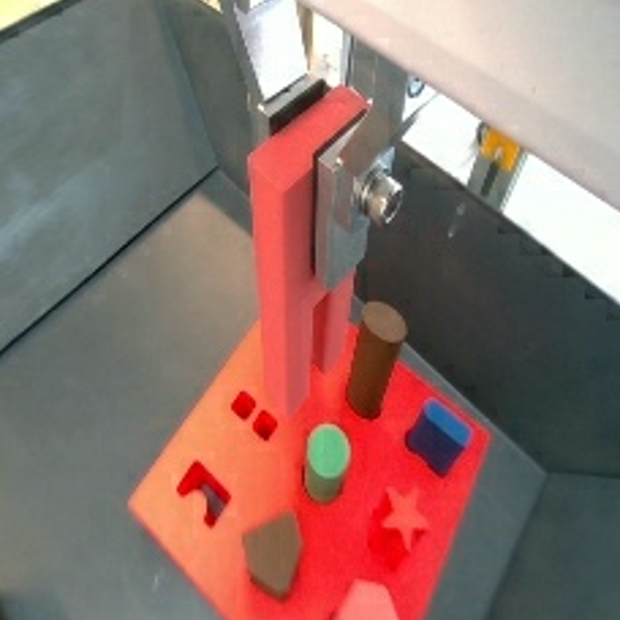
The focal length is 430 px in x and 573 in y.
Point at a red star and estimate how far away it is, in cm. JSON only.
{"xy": [403, 518], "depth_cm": 30.6}
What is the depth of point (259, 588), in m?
0.325
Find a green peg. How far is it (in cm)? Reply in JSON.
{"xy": [327, 460], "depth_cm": 32.3}
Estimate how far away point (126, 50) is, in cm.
51.2
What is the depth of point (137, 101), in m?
0.526
